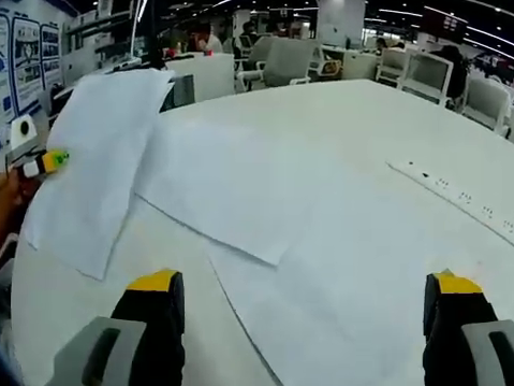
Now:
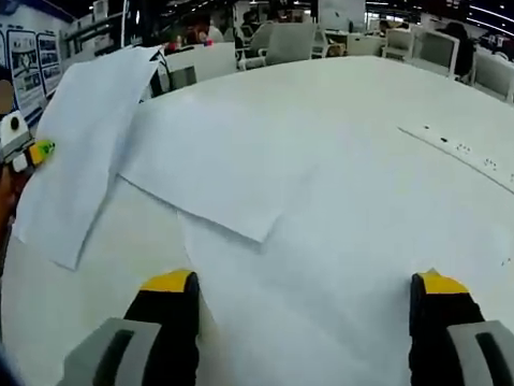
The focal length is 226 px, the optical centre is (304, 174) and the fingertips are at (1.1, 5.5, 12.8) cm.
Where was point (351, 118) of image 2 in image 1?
[346, 152]
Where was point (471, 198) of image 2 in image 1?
[443, 229]
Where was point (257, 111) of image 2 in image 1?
[262, 139]
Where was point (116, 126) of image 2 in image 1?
[134, 146]
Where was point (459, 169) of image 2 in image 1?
[437, 203]
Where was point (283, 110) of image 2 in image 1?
[286, 140]
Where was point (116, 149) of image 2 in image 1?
[134, 169]
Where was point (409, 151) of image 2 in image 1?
[394, 186]
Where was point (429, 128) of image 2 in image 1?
[413, 163]
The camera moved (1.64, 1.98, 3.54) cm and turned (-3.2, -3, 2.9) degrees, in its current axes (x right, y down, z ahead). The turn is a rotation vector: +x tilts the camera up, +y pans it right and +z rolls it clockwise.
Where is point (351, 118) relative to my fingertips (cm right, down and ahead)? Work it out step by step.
Same point in image 1: (346, 152)
Lens distortion: too large to triangulate
Estimated depth: about 28.7 cm
Right of the camera: about 6.2 cm
Down from the camera: about -7.4 cm
From the fingertips = (right, down, depth) - fingertips = (6.2, -7.4, 28.7) - (1.1, 5.5, 12.8) = (5.1, -12.9, 15.9) cm
Between the fingers? no
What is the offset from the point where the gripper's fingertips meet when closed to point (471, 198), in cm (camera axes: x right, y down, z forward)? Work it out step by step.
Same point in image 1: (443, 229)
Lens distortion: too large to triangulate
Estimated depth: about 16.5 cm
Right of the camera: about 15.4 cm
Down from the camera: about 2.2 cm
From the fingertips = (right, down, depth) - fingertips = (15.4, 2.2, 16.5) - (1.1, 5.5, 12.8) = (14.3, -3.3, 3.7) cm
Between the fingers? no
